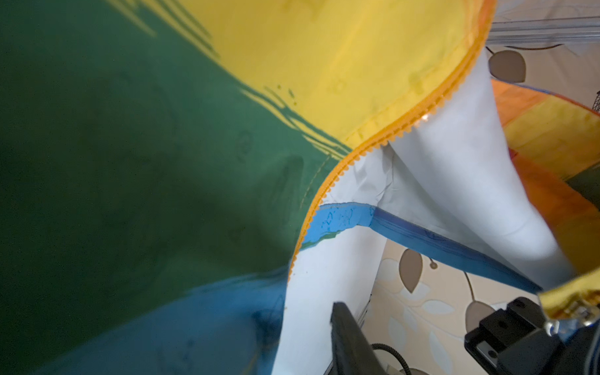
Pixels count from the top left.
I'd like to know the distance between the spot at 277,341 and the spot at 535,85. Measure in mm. Looks like 797 millimetres.
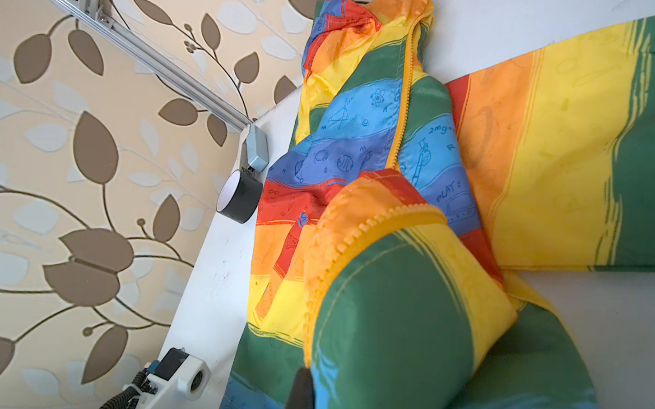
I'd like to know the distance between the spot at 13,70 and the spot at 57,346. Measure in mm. Looks like 516 millimetres.
